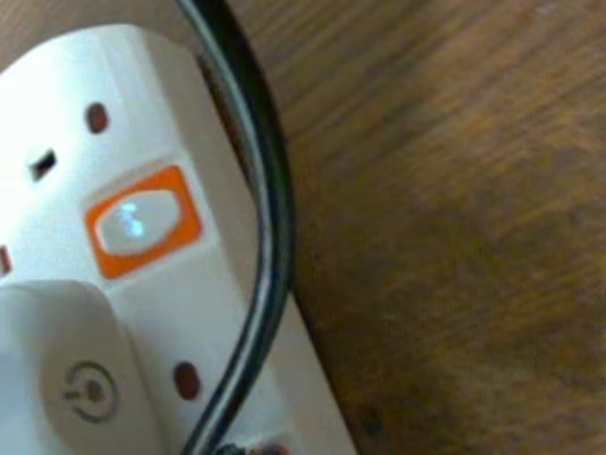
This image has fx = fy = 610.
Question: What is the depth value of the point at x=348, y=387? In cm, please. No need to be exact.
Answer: Around 12 centimetres

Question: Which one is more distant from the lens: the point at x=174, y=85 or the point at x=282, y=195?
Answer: The point at x=174, y=85

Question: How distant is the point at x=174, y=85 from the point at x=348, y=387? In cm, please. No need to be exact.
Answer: Around 7 centimetres

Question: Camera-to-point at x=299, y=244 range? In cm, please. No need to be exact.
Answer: Around 13 centimetres

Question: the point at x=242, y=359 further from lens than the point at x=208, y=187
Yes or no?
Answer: No

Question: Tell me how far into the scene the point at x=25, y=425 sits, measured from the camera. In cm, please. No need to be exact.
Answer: Around 8 centimetres

